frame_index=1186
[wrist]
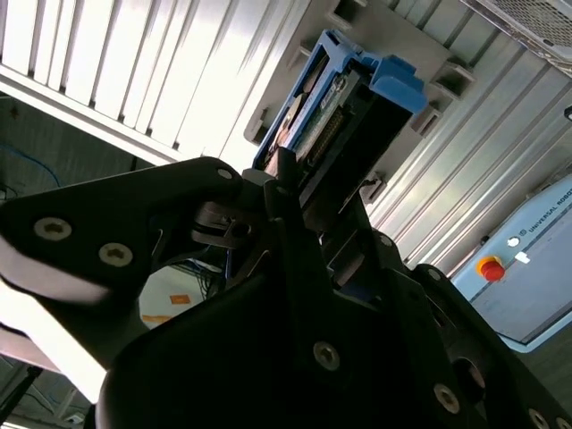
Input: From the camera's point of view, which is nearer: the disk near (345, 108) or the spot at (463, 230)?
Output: The disk near (345, 108) is the nearer one.
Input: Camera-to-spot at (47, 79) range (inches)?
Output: It's 17.8 inches away.
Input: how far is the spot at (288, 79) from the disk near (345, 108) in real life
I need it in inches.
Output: roughly 12.6 inches
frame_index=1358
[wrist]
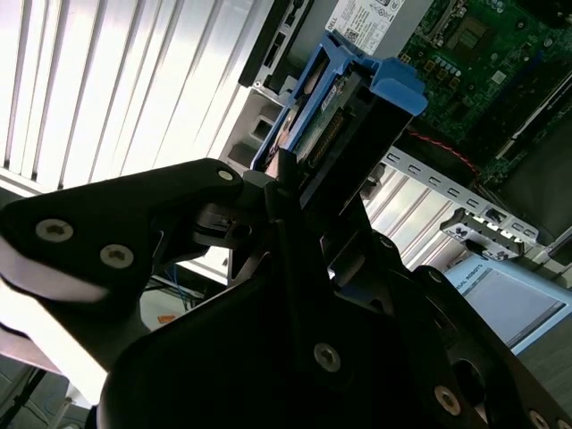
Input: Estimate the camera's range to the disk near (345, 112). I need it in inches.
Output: I'd estimate 5.0 inches.
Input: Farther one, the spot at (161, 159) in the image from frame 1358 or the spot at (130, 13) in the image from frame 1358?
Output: The spot at (161, 159) in the image from frame 1358, I'd say.
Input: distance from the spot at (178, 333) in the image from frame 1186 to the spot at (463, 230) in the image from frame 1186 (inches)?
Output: Just about 21.8 inches.
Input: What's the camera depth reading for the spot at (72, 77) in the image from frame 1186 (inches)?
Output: The camera is 17.6 inches from the spot at (72, 77) in the image from frame 1186.
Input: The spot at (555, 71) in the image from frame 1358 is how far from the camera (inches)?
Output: Depth: 13.9 inches.
